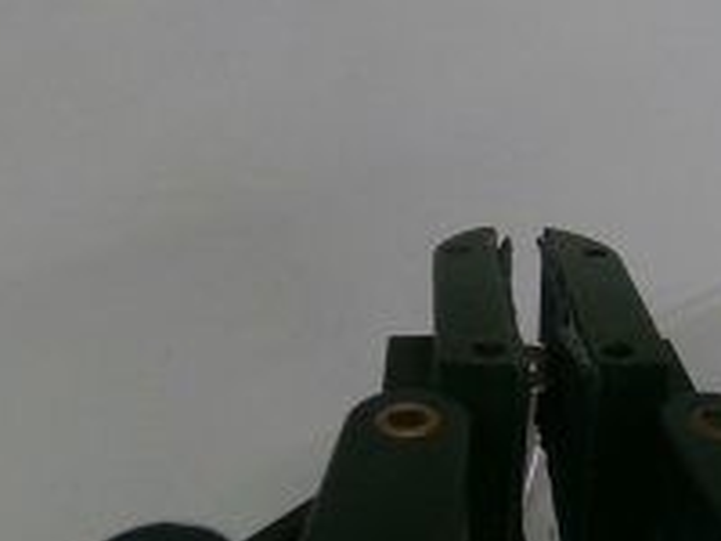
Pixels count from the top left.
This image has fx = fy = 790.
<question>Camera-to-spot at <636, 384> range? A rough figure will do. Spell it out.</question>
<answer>seven centimetres</answer>
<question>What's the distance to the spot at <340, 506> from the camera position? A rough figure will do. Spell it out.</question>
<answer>six centimetres</answer>
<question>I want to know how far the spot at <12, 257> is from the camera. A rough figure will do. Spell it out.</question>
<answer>seventeen centimetres</answer>
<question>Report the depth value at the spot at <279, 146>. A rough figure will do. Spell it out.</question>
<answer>seventeen centimetres</answer>
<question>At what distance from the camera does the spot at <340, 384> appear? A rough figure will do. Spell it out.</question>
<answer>fifteen centimetres</answer>
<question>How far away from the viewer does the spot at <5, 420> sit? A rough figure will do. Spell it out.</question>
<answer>sixteen centimetres</answer>
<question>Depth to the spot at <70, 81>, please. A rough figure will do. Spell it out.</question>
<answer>eighteen centimetres</answer>
